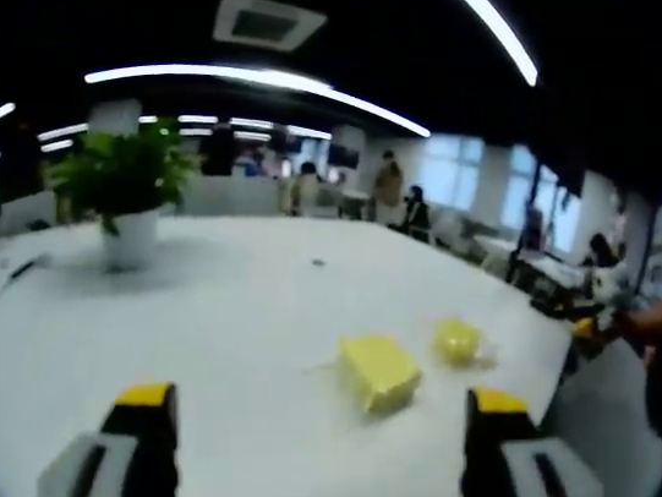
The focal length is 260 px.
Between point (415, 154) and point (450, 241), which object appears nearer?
point (450, 241)

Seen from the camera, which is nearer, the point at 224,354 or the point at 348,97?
the point at 224,354

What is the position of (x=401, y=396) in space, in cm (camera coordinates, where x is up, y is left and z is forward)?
(-16.7, -8.3, 25.1)

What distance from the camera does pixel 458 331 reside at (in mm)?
363

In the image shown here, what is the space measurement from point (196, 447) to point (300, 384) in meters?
0.141

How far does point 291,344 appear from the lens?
1.093 feet

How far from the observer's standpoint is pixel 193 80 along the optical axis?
3.460 metres

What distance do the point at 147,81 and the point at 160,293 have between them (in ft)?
16.583

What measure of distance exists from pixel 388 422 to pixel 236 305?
29.7 cm

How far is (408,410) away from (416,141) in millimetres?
5835

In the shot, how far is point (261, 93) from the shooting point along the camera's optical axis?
422.1 centimetres

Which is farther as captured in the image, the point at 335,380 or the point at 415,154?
the point at 415,154

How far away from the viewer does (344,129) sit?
576.6 centimetres

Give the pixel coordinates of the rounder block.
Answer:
[458,340]

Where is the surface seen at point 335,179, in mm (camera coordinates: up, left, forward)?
(1037, -77, 3752)

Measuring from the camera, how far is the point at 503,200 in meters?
3.662

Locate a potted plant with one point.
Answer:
(127,189)

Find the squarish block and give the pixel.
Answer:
(378, 372)

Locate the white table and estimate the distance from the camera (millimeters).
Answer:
(250, 317), 376 millimeters

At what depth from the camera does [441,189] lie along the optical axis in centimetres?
467.4

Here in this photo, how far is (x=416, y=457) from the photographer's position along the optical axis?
18.1cm
